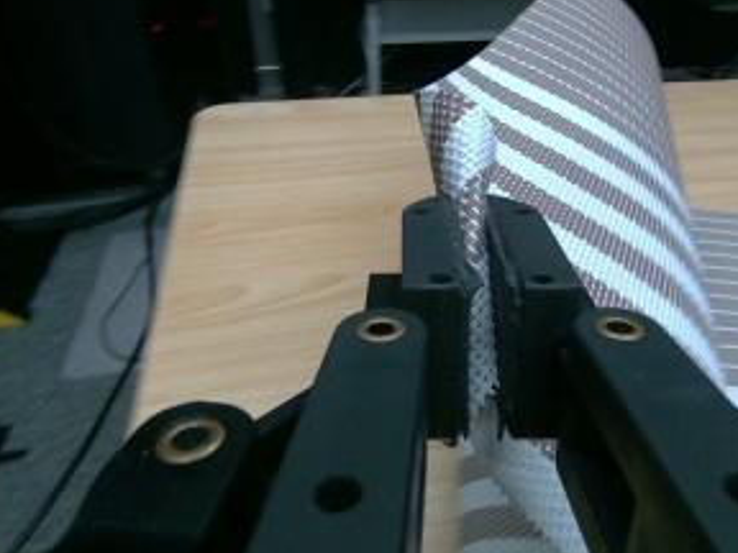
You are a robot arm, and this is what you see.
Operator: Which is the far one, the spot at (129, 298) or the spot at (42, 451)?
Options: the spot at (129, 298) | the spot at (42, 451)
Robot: the spot at (129, 298)
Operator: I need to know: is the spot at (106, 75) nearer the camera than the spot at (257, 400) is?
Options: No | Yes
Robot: No
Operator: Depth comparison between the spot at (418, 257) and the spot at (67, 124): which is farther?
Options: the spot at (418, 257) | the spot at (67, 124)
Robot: the spot at (67, 124)
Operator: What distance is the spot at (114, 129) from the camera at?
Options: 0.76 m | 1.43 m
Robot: 1.43 m
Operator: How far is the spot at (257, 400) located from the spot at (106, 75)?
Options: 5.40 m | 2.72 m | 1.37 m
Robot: 1.37 m
